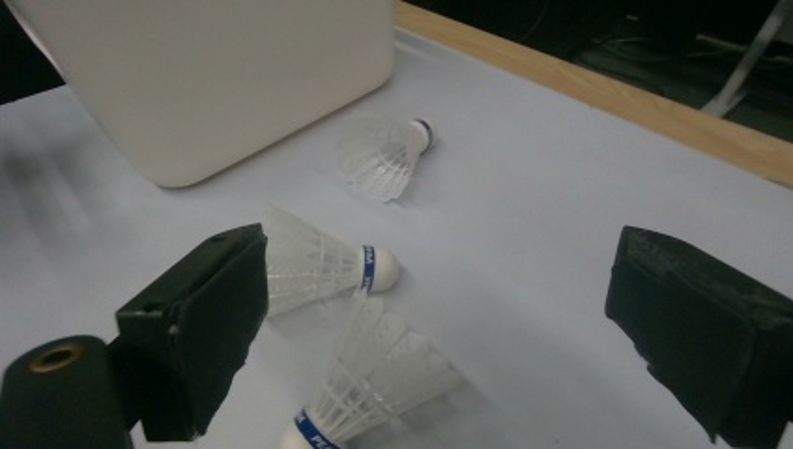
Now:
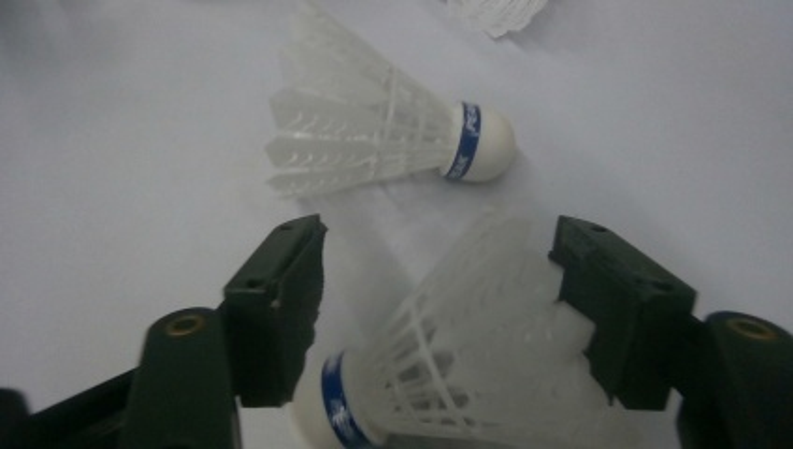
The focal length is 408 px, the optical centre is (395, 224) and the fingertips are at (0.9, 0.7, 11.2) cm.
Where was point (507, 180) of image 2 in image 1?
[399, 288]
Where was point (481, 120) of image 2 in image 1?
[375, 255]
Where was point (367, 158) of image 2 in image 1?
[310, 285]
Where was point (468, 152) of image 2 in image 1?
[370, 273]
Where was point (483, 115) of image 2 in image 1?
[376, 251]
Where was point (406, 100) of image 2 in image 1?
[331, 249]
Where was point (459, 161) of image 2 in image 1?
[365, 280]
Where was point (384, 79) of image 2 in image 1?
[316, 240]
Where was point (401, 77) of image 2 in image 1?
[325, 237]
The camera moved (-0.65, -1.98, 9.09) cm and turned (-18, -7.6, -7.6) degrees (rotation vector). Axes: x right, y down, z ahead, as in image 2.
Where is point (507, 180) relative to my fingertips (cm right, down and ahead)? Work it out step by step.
In image 1: (399, 288)
Lens distortion: small
Corrected for the turn = (399, 288) rotated by (18, 7.6, 7.6) degrees = (454, 163)
Disparity in x = 454 − 507 = -53 px
Pixels from centre = 454 − 395 = 59 px
Depth = (focal length × move right − pixels from centre × move ahead) / disparity = (408 × (-0.65) − 59 × 9.09) / (-53) = (-265.2 − 536.31) / (-53) = -801.51 / (-53) = 15.1 cm
Right of the camera = (x − centre x) × depth / focal length = (507 − 395) × 15.1 / 408 = 4.1 cm
Down from the camera = (y − centre y) × depth / focal length = (180 − 224) × 15.1 / 408 = -1.6 cm
From the fingertips = (right, down, depth) − fingertips = (4.1, -1.6, 15.1) − (0.9, 0.7, 11.2) = (3.2, -2.3, 3.9) cm
Between the fingers? no
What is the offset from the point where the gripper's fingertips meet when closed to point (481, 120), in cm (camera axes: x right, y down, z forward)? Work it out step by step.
In image 1: (375, 255)
Lens distortion: small
Corrected for the turn = (375, 255) rotated by (18, 7.6, 7.6) degrees = (434, 126)
Disparity in x = 434 − 481 = -47 px
Pixels from centre = 434 − 395 = 39 px
Depth = (focal length × move right − pixels from centre × move ahead) / disparity = (408 × (-0.65) − 39 × 9.09) / (-47) = (-265.2 − 354.51) / (-47) = -619.71 / (-47) = 13.2 cm
Right of the camera = (x − centre x) × depth / focal length = (481 − 395) × 13.2 / 408 = 2.8 cm
Down from the camera = (y − centre y) × depth / focal length = (120 − 224) × 13.2 / 408 = -3.4 cm
From the fingertips = (right, down, depth) − fingertips = (2.8, -3.4, 13.2) − (0.9, 0.7, 11.2) = (1.9, -4.1, 2.0) cm
Between the fingers? no
